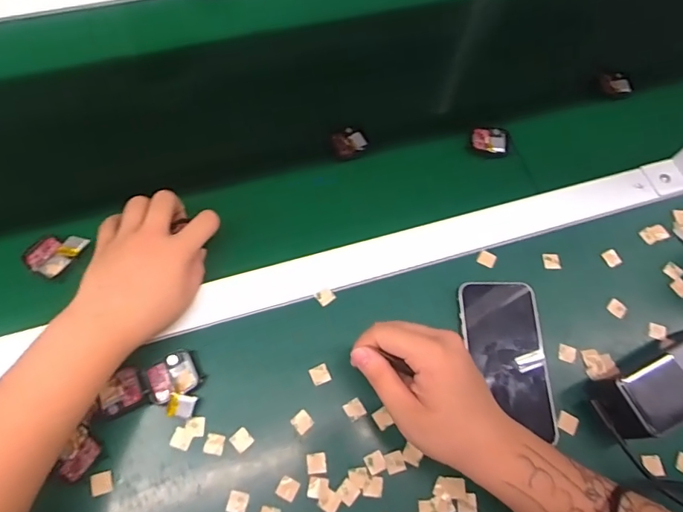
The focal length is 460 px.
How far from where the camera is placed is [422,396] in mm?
328

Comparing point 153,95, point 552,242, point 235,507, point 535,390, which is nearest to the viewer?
point 235,507

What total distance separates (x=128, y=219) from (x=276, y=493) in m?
0.26

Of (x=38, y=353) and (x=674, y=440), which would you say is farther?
(x=674, y=440)

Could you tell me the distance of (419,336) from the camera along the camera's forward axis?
335mm

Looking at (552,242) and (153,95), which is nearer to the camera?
(552,242)

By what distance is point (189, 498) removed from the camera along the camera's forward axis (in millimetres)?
370

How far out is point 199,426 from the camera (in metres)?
0.39

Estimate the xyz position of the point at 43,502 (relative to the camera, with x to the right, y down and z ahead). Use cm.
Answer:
(-28.6, 23.7, 44.6)

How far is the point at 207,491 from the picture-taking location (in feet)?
1.22

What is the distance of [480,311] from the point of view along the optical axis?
43.6cm

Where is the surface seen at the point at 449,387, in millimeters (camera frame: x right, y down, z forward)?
(73, 90, 317)

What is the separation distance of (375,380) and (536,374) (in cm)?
16.5

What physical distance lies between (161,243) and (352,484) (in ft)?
0.83

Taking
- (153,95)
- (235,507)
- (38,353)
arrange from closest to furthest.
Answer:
(38,353)
(235,507)
(153,95)

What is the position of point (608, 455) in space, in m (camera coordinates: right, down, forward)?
(0.230, 0.172, 0.398)

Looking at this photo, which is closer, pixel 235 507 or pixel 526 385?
pixel 235 507

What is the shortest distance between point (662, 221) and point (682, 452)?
0.23 meters

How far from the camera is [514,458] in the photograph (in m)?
0.32

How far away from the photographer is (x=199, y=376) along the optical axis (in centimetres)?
40.5

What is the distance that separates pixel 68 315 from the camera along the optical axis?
13.85 inches

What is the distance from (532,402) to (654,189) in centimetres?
29.0

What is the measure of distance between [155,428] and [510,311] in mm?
330
